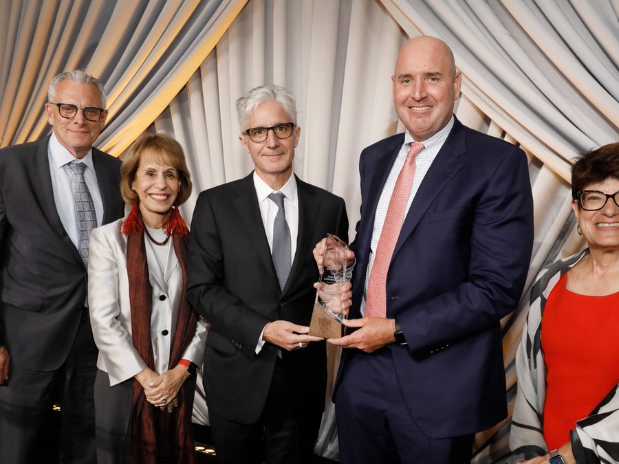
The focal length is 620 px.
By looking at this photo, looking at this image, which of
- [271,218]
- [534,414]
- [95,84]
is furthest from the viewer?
[95,84]

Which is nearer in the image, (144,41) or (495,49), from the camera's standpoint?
(495,49)

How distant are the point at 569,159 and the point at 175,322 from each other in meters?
1.71

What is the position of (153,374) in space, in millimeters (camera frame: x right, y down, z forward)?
(-584, 534, 2339)

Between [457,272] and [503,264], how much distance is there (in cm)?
14

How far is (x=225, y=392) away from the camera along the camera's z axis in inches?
86.2

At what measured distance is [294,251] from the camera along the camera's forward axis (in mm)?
2245

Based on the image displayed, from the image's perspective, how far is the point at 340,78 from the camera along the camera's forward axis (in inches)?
125

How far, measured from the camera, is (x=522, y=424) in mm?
1914

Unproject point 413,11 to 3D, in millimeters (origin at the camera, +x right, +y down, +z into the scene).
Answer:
(466, -988, 2793)

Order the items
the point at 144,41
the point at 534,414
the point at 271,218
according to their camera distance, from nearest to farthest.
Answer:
the point at 534,414, the point at 271,218, the point at 144,41

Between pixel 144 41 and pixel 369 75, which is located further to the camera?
pixel 144 41

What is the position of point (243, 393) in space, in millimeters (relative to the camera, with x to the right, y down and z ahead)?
(-227, 559, 2162)

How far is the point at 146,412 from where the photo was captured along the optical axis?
2.37 metres

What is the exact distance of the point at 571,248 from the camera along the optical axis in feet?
8.74

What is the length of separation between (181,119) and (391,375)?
227 centimetres

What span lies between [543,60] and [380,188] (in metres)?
1.07

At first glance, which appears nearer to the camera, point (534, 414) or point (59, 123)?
point (534, 414)

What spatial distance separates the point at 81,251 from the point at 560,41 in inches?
85.4

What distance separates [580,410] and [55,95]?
2.34 m

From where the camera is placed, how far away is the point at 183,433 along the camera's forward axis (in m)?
2.48

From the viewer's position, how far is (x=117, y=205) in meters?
2.74

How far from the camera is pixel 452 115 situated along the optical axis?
2061 millimetres
